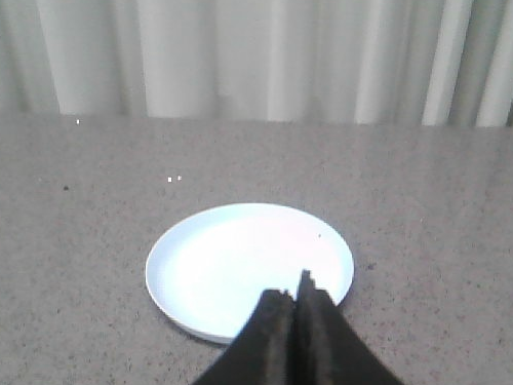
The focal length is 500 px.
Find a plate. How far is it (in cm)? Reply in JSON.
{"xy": [212, 263], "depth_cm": 48.1}
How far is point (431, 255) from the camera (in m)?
0.503
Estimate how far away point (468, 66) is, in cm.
74.4
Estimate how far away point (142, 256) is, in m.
0.489
